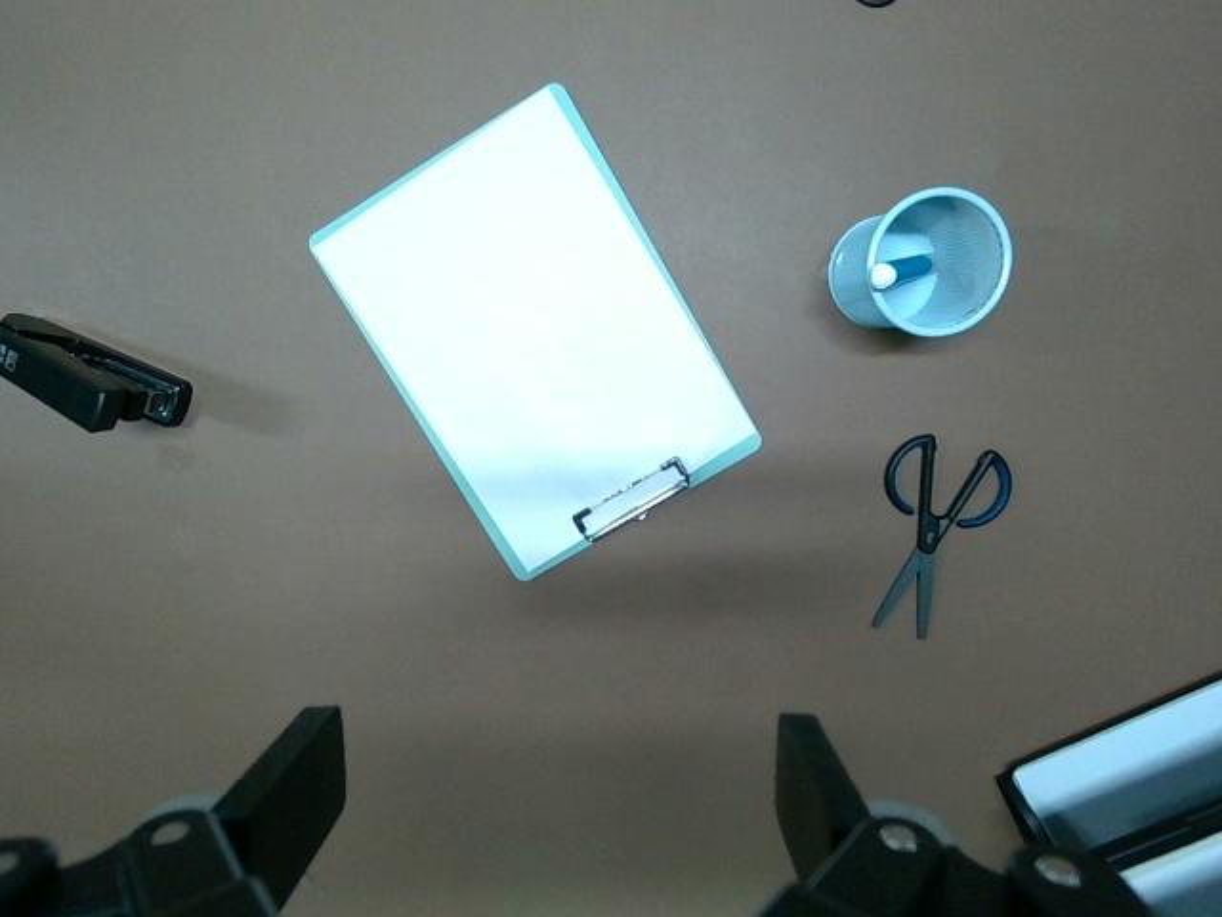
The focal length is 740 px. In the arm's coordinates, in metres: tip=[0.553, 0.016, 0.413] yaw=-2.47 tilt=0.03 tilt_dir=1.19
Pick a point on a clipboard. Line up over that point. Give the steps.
Clipboard: at (503, 277)
Going straight down, the gripper lands at: (608, 470)
Offset right in the image: about -0.077 m
Offset up in the image: about 0.148 m
Image right, in the arm's axes = (cos(yaw), sin(yaw)) = (cos(-2.47), sin(-2.47)) = (-0.783, -0.622)
Image up, in the arm's axes = (-sin(yaw), cos(yaw)) = (0.622, -0.783)
Move = offset right * image right + offset up * image up = -0.077 * (-0.783, -0.622) + 0.148 * (0.622, -0.783) = (0.152, -0.068) m
Goal = tip + move = (0.553, 0.016) + (0.152, -0.068) = (0.705, -0.052) m
Length of the move = sqrt(0.152^2 + (-0.068)^2) = 0.167 m
Already lined up (within 0.02 m)? 0.167 >= 0.02, so no
